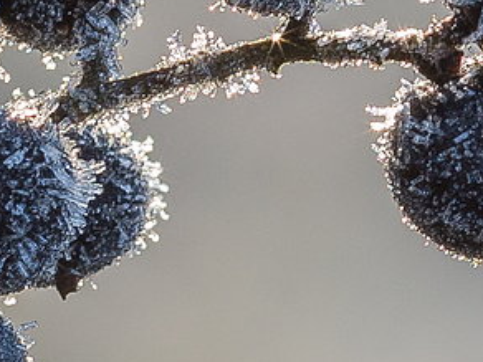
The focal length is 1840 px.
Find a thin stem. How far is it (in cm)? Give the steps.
Position in the image: (272, 58)
Opposite edges: (57, 101), (454, 35)
Size in the image = √((454 − 57)² + (101 − 35)²) = 402 px
True size ≈ 1.5 cm
Depth = focal length × true size / size in the image = 1840 × 1.5 / 402 = 6.9 cm
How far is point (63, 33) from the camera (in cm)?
6.9
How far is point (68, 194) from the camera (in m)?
0.067
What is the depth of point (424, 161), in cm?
6.9
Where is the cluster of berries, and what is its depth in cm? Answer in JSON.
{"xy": [81, 5], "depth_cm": 6.8}
